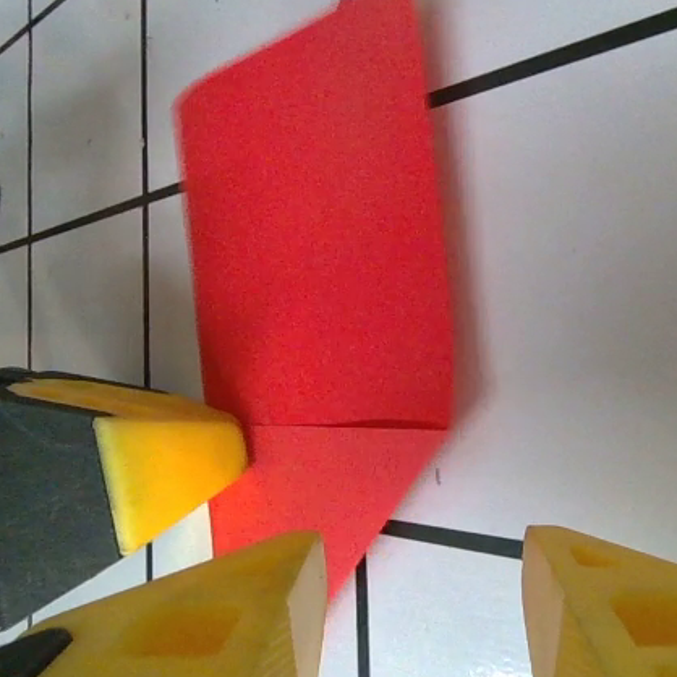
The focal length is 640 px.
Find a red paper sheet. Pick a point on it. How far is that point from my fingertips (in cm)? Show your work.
Where the fingertips would meet: pixel (421, 562), depth ≈ 9.3 cm
Red paper sheet: pixel (316, 230), depth ≈ 16.8 cm
Ahead = object depth - fingertip depth = 16.8 - 9.3 = 7.5 cm
Right of the fingertips ≈ -2.6 cm
Down from the fingertips ≈ -5.9 cm
Total distance = √(ahead² + right² + down²) = √(7.5² + (-2.6)² + (-5.9)²) = 9.9 cm
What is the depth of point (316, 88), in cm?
16.8
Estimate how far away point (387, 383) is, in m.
0.154
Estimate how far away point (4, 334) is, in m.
0.305
